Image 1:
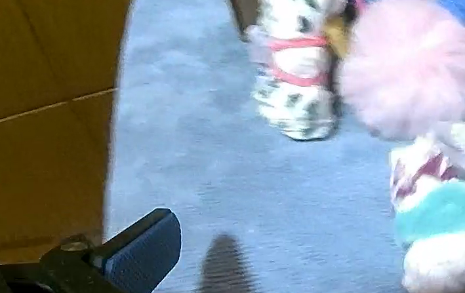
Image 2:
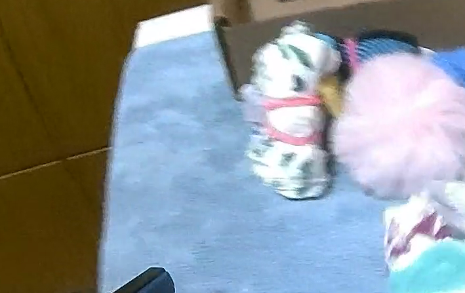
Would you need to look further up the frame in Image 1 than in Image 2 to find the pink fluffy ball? yes
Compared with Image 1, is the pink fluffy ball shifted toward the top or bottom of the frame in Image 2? bottom
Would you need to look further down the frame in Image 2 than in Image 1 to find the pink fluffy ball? yes
